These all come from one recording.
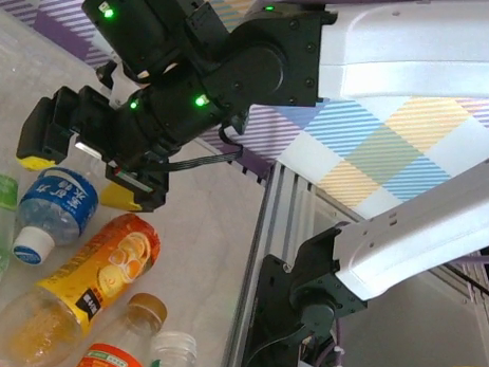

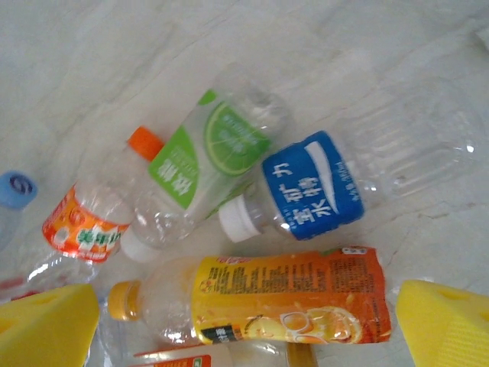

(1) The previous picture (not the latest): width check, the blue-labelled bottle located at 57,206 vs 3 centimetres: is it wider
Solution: yes
